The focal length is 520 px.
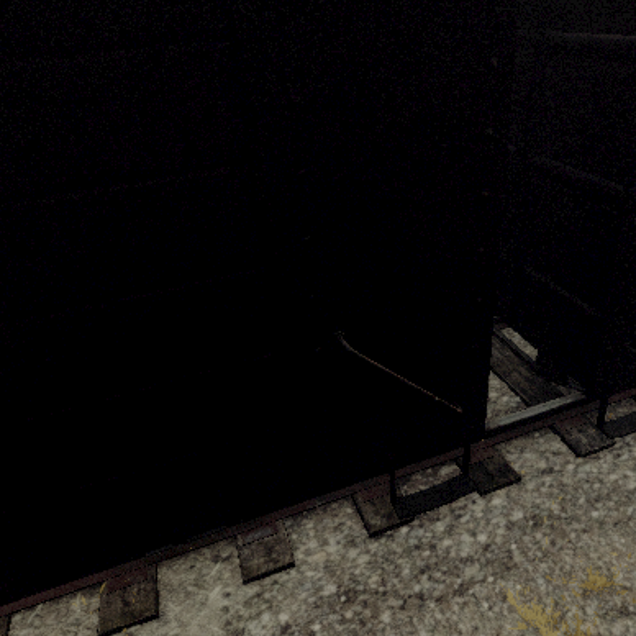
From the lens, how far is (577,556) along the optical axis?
4363 millimetres

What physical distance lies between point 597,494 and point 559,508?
0.39m

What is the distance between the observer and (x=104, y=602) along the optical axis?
4.22 m

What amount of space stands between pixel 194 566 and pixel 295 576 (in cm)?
82

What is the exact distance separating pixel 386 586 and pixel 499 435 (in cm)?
176

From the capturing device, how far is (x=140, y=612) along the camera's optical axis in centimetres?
414

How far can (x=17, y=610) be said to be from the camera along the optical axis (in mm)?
4222

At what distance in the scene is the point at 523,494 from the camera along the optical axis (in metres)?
4.69

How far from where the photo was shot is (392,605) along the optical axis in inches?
164

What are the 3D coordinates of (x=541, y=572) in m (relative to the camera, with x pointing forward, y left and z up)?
(4.29, -1.74, -1.93)

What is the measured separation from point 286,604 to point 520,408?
2928mm

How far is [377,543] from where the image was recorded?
4446mm

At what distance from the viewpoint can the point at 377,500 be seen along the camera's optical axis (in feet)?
15.4

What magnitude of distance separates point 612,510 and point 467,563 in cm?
137

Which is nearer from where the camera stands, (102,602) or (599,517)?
(102,602)

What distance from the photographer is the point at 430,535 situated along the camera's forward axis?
176 inches

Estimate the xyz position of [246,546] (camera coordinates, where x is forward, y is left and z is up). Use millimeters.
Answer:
(4478, 559, -1787)

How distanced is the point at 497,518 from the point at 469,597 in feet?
2.14

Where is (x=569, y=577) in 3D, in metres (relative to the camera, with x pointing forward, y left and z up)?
(4.24, -1.94, -1.95)
